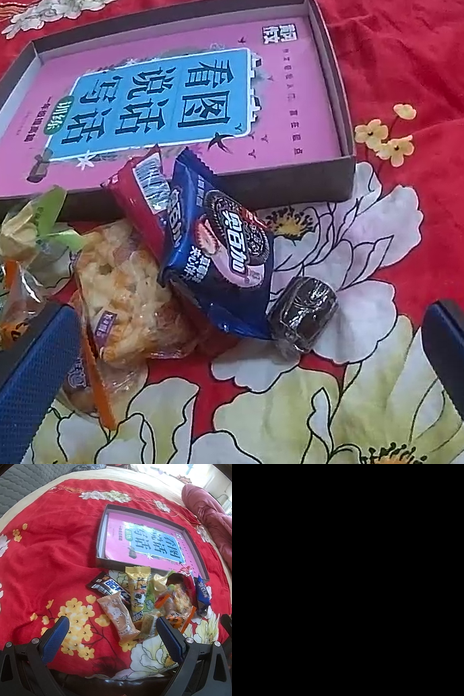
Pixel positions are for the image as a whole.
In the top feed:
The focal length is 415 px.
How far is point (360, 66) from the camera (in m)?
0.31
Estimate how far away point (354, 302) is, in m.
0.19
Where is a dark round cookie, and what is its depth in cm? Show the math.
Location: (304, 313)
Endpoints: (277, 347), (322, 282)
Size in the image = √((322 - 277)² + (347 - 282)²) = 79 px
Physical size ≈ 3.6 cm
Distance from the camera = focal length · physical size / size in the image = 415 · 3.6 / 79 = 18.9 cm
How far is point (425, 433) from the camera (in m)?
0.14
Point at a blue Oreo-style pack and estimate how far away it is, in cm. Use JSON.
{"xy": [219, 252], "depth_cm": 17.2}
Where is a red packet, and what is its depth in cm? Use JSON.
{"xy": [138, 199], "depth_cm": 20.1}
